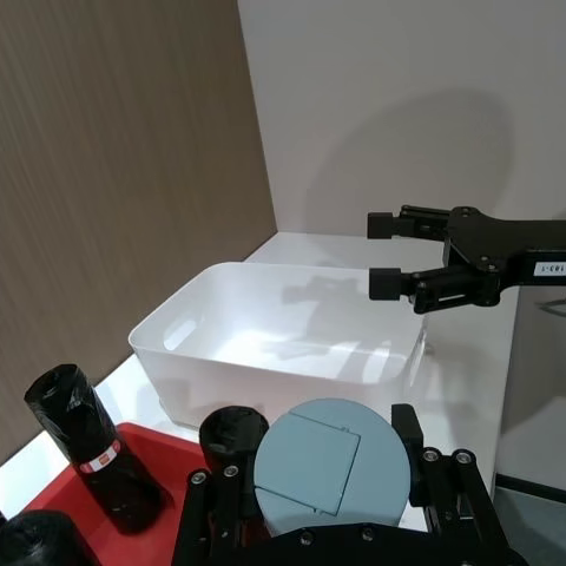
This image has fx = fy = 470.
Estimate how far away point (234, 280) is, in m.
0.630
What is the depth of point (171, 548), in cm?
39.0
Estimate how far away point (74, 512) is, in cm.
38.9
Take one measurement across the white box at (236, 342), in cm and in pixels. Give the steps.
Physical span ≈ 33.4 cm
Opposite edges: (134, 348), (419, 334)
Span in pixels = √((419 - 134)² + (348 - 334)²) = 285 px
